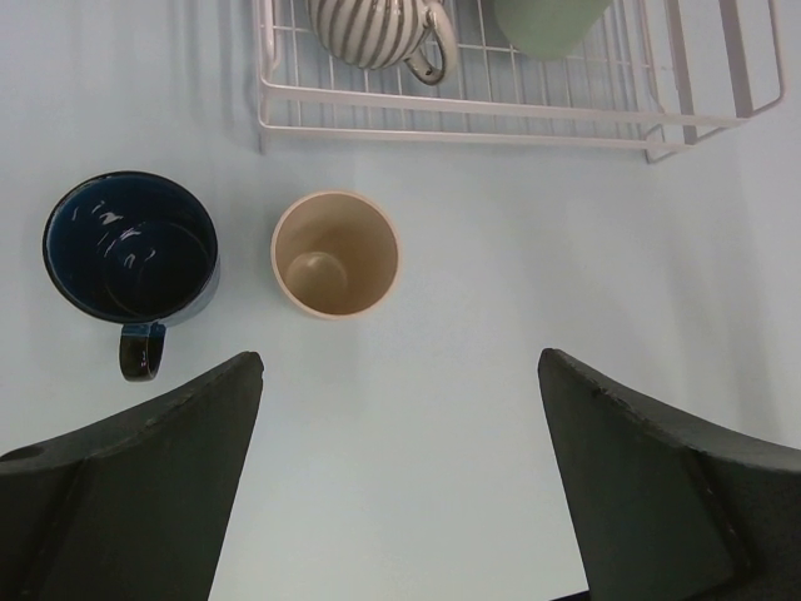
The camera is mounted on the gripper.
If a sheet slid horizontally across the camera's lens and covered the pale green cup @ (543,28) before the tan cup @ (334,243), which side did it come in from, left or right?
Right.
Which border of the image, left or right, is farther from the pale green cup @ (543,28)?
Left.
